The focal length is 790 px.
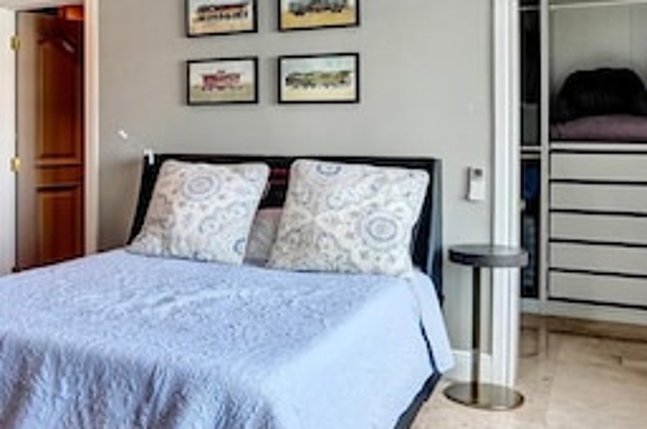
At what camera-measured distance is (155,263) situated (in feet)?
11.9

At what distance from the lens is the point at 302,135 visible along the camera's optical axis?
430cm

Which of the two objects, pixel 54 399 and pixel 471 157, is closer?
pixel 54 399

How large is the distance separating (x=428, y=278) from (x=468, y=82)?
966 millimetres

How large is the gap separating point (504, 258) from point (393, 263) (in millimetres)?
503

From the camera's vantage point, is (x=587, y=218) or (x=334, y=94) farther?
(x=587, y=218)

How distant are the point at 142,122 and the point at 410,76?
1586mm

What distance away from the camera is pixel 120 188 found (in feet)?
15.3

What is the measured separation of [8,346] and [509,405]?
7.46 ft

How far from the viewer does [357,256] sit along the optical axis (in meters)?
3.54

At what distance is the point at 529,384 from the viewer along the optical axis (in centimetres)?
415

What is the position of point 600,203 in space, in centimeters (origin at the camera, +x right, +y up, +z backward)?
(160, 10, -527)

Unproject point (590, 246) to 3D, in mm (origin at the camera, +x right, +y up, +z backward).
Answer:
(1546, -159, -5320)

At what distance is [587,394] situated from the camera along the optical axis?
4050mm

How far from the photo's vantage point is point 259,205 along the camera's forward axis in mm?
4034

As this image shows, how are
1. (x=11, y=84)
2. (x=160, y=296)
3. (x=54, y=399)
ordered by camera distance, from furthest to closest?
(x=11, y=84), (x=160, y=296), (x=54, y=399)

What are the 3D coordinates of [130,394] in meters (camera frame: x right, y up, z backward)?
(-0.55, -0.51, -2.22)

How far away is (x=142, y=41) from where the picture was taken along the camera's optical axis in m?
4.54

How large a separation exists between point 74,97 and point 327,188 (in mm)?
2698

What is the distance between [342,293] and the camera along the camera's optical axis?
3.15m

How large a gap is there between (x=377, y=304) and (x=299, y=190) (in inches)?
35.5

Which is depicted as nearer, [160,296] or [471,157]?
[160,296]

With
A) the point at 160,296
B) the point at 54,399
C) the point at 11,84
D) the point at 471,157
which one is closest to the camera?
the point at 54,399
